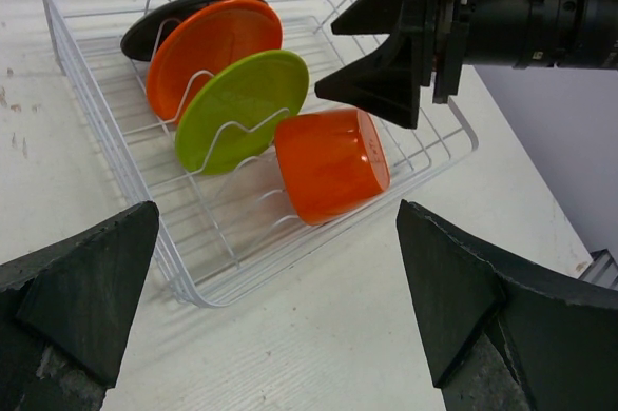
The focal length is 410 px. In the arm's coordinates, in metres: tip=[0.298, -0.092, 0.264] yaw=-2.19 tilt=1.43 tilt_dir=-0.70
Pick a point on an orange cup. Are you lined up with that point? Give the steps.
Orange cup: pixel (334, 169)
Going straight down, the gripper lands at: (138, 336)
Error right in the picture ≈ 0.118 m
Error up in the picture ≈ 0.127 m
Picture right, in the arm's axes = (cos(yaw), sin(yaw)) = (cos(-2.19), sin(-2.19)) = (-0.580, -0.814)
Picture up, in the arm's axes = (-sin(yaw), cos(yaw)) = (0.814, -0.580)
Move = error right × picture right + error up × picture up = 0.118 × (-0.580, -0.814) + 0.127 × (0.814, -0.580) = (0.035, -0.170) m
Goal = tip + move = (0.298, -0.092) + (0.035, -0.170) = (0.333, -0.262) m
Distance to move = √(0.035² + (-0.170)²) = 0.174 m
Lined up (within 0.02 m)? 0.174 ≥ 0.02, so no
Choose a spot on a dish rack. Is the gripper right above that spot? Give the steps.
Dish rack: pixel (233, 232)
Going straight down, the gripper lands at: (138, 336)
Error right in the picture ≈ 0.073 m
Error up in the picture ≈ 0.103 m
Picture right, in the arm's axes = (cos(yaw), sin(yaw)) = (cos(-2.19), sin(-2.19)) = (-0.580, -0.814)
Picture up, in the arm's axes = (-sin(yaw), cos(yaw)) = (0.814, -0.580)
Move = error right × picture right + error up × picture up = 0.073 × (-0.580, -0.814) + 0.103 × (0.814, -0.580) = (0.042, -0.119) m
Goal = tip + move = (0.298, -0.092) + (0.042, -0.119) = (0.340, -0.211) m
Distance to move = √(0.042² + (-0.119)²) = 0.126 m
Lined up (within 0.02 m)? 0.126 ≥ 0.02, so no
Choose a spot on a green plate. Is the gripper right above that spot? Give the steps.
Green plate: pixel (269, 81)
Going straight down, the gripper lands at: (138, 336)
Error right in the picture ≈ 0.053 m
Error up in the picture ≈ 0.200 m
Picture right, in the arm's axes = (cos(yaw), sin(yaw)) = (cos(-2.19), sin(-2.19)) = (-0.580, -0.814)
Picture up, in the arm's axes = (-sin(yaw), cos(yaw)) = (0.814, -0.580)
Move = error right × picture right + error up × picture up = 0.053 × (-0.580, -0.814) + 0.200 × (0.814, -0.580) = (0.132, -0.159) m
Goal = tip + move = (0.298, -0.092) + (0.132, -0.159) = (0.430, -0.251) m
Distance to move = √(0.132² + (-0.159)²) = 0.207 m
Lined up (within 0.02 m)? 0.207 ≥ 0.02, so no
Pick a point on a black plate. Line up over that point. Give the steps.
Black plate: pixel (137, 42)
Going straight down, the gripper lands at: (138, 336)
Error right in the picture ≈ -0.061 m
Error up in the picture ≈ 0.229 m
Picture right, in the arm's axes = (cos(yaw), sin(yaw)) = (cos(-2.19), sin(-2.19)) = (-0.580, -0.814)
Picture up, in the arm's axes = (-sin(yaw), cos(yaw)) = (0.814, -0.580)
Move = error right × picture right + error up × picture up = -0.061 × (-0.580, -0.814) + 0.229 × (0.814, -0.580) = (0.222, -0.083) m
Goal = tip + move = (0.298, -0.092) + (0.222, -0.083) = (0.520, -0.175) m
Distance to move = √(0.222² + (-0.083)²) = 0.237 m
Lined up before moving (within 0.02 m)? 0.237 ≥ 0.02, so no
